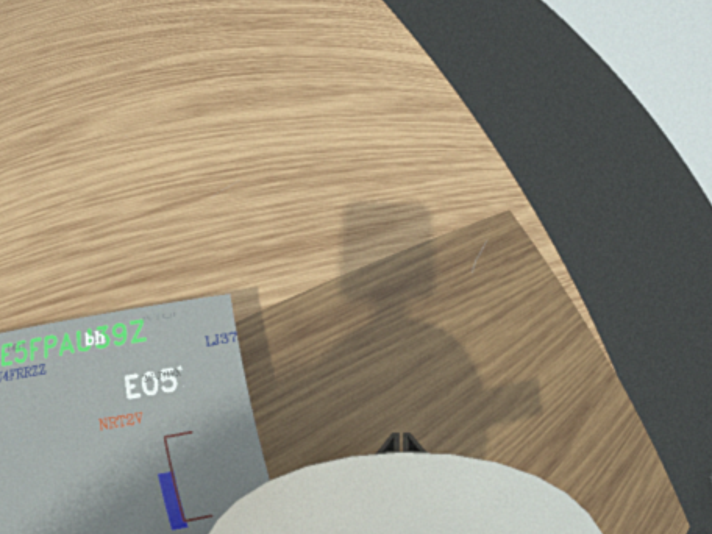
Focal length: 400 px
For the fingertips to meet the spot at <416, 303>, what sideways, vertical and forward/back shift is required?
a. 0.7 centimeters to the right, 4.2 centimeters up, 5.3 centimeters forward
b. 0.7 centimeters to the right, 4.2 centimeters down, 5.3 centimeters forward
a
What distance along the pointing axis separates the jaws from the spot at <220, 191>?
a. 6.8 centimeters
b. 4.8 centimeters
b
lateral offset of the book at <63, 484> from the gripper fingers?
a. 10.2 centimeters to the left
b. 10.2 centimeters to the right
a
State the lateral offset of the spot at <220, 191> with respect to the gripper tips.
a. 8.5 centimeters to the left
b. 8.5 centimeters to the right
a
Tell me how much farther the gripper must advance to line up with the spot at <367, 216>.
a. 12.9 centimeters
b. 7.0 centimeters
b
